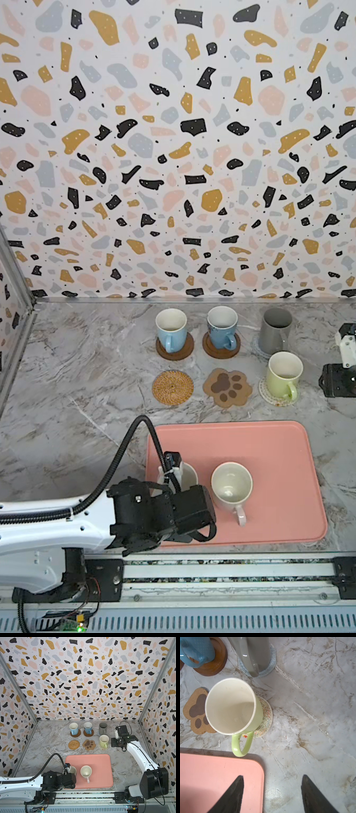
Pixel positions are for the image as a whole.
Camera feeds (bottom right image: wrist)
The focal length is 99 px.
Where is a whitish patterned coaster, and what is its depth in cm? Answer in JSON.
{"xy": [266, 716], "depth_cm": 24.7}
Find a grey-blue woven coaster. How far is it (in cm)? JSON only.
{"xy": [271, 665], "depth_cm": 25.7}
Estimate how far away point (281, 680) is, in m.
0.258
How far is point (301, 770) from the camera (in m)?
0.235
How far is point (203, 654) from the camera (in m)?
0.242
